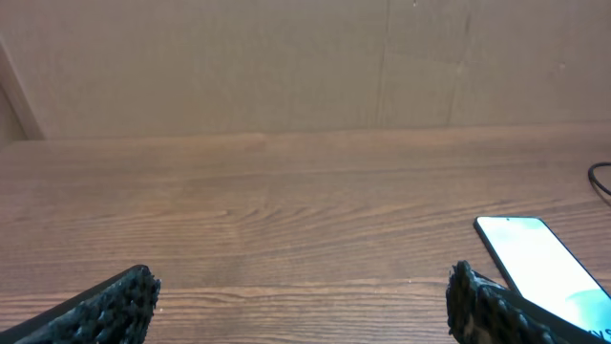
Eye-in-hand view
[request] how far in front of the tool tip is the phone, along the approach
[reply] Estimated 15.1 centimetres.
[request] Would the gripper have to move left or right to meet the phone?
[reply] Should be right.
